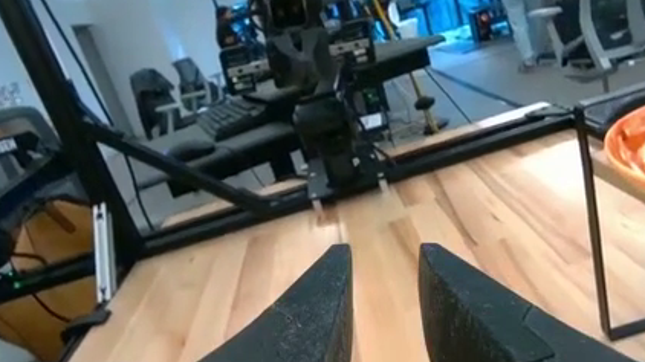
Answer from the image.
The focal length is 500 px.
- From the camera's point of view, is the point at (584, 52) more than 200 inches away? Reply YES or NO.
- NO
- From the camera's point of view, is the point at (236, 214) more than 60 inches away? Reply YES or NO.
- NO
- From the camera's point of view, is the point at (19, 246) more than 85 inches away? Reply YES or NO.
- NO
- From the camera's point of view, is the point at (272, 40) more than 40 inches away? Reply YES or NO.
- NO
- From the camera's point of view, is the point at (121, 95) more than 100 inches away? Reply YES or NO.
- YES
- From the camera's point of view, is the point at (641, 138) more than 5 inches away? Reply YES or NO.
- YES
